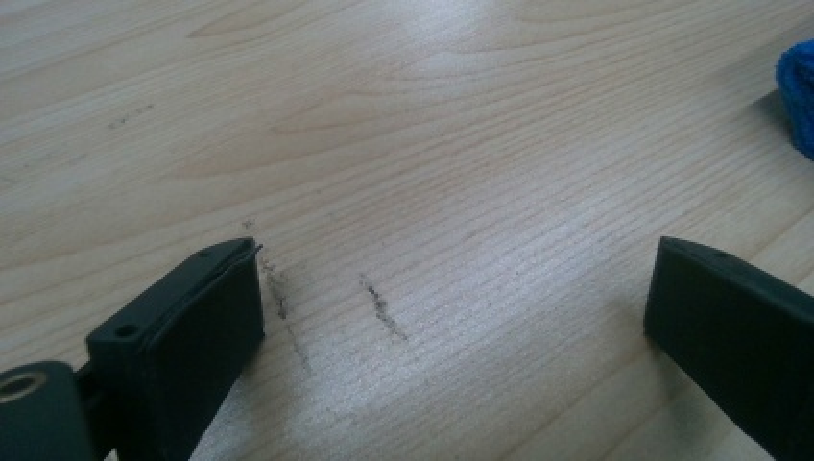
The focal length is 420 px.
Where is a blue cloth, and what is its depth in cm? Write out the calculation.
Location: (795, 64)
Endpoints: (794, 47), (794, 146)
Size in pixels = 146 - 47 = 99 px
Actual size: about 2.8 cm
Distance from the camera = focal length * actual size / size in pixels = 420 * 2.8 / 99 = 11.9 cm
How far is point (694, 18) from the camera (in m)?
0.145
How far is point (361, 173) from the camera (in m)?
0.117
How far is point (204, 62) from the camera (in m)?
0.138
